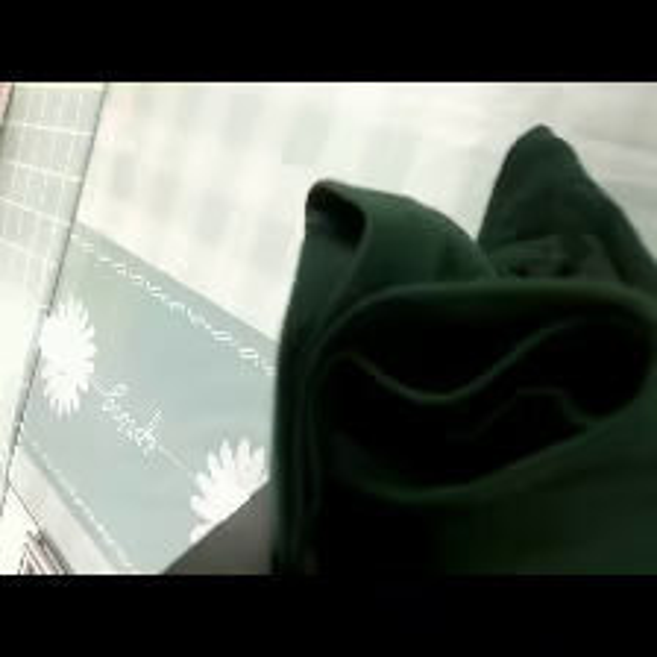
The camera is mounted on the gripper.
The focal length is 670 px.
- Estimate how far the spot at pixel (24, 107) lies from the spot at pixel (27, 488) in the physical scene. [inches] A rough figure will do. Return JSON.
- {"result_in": 18}
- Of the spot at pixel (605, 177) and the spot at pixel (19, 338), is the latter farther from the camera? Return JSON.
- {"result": true}
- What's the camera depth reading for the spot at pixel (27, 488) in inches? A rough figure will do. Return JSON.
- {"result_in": 31}
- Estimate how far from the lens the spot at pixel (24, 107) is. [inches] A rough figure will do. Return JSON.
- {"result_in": 32}
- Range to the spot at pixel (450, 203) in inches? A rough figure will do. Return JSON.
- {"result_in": 15}
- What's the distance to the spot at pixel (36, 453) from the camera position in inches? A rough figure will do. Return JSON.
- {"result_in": 30}
